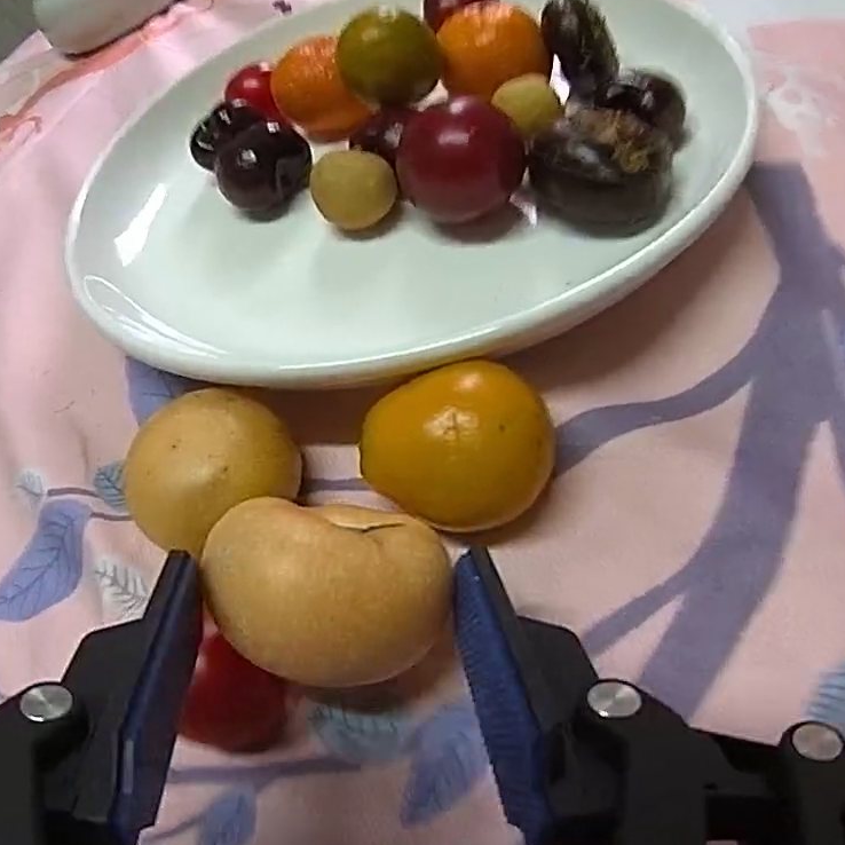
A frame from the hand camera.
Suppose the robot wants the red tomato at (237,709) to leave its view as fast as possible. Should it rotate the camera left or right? right
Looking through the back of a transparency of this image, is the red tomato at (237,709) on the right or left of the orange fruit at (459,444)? right
